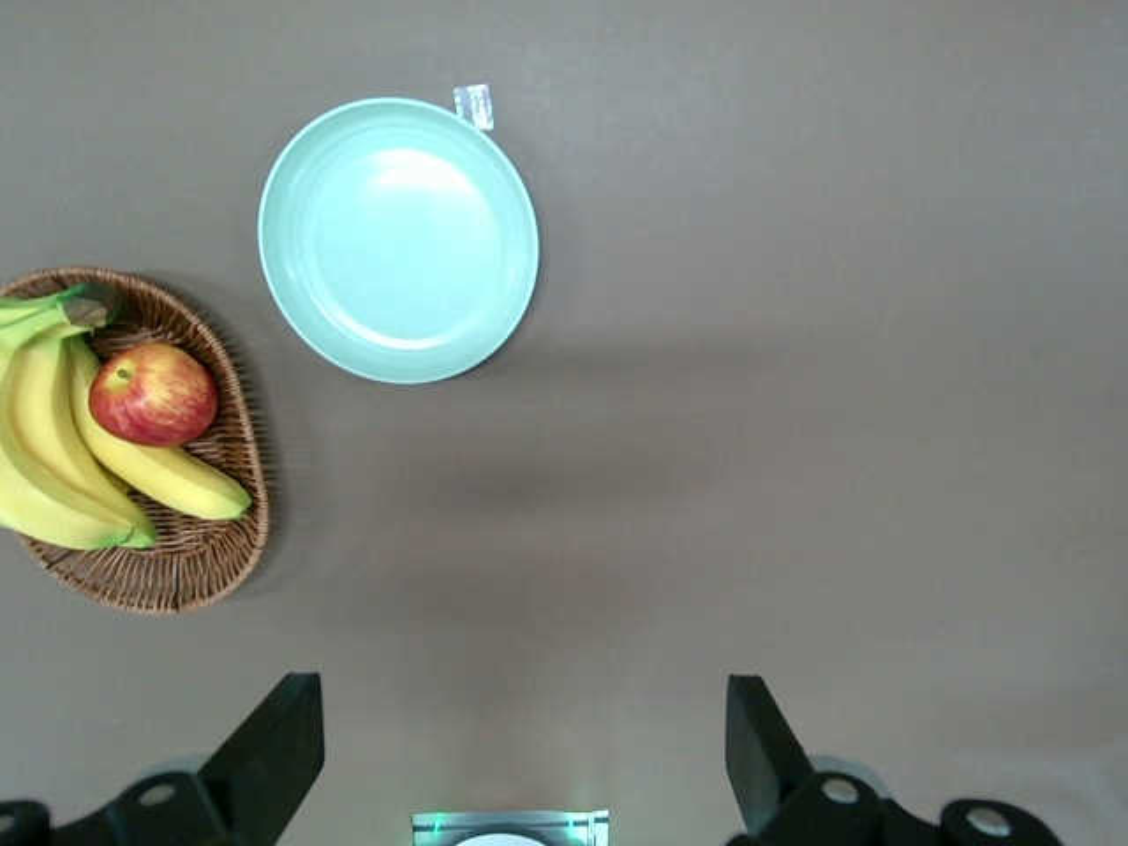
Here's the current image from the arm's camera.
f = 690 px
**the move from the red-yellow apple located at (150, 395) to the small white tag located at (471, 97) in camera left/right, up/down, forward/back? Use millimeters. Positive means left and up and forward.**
(-216, 210, 17)

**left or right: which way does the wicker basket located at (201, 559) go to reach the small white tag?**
right

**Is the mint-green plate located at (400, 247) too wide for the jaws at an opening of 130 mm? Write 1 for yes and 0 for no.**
1

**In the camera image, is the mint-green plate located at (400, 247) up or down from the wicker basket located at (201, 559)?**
up

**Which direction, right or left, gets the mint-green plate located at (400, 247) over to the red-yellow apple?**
left

